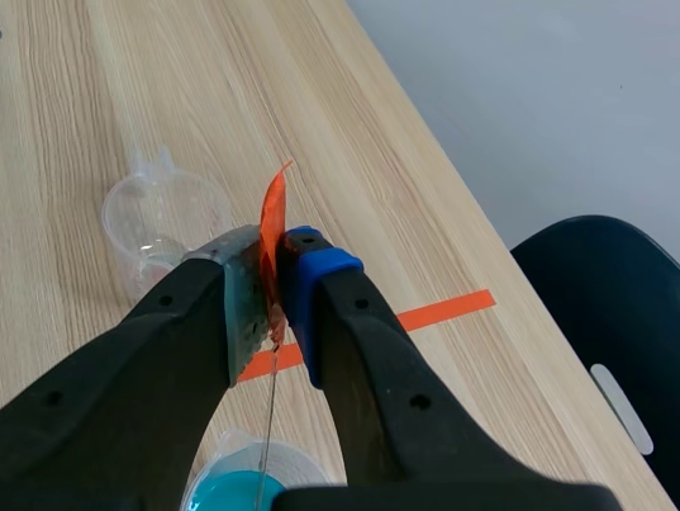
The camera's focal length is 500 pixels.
larger camera distance the strip @ (269, 416) or the surface at (607, 29): The surface at (607, 29).
larger camera distance the surface at (299, 439) or the surface at (269, 292): The surface at (299, 439).
larger camera distance the surface at (465, 169) or the surface at (332, 438): The surface at (465, 169).
larger camera distance the surface at (293, 80) or the surface at (669, 103): The surface at (669, 103).
dist the surface at (332, 438) to the strip @ (269, 416): 5.6 centimetres.
